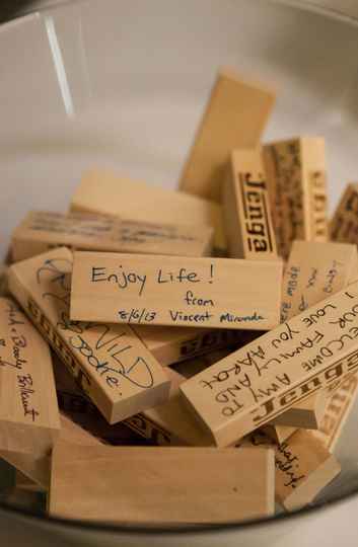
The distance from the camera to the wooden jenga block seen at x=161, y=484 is 32.6 cm.
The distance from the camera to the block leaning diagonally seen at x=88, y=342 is 36.0 cm.
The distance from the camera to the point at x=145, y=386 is 34.6 cm.
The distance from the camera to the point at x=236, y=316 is 35.8 cm.
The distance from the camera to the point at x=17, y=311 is 38.9 cm.
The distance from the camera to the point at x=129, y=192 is 46.0 cm.
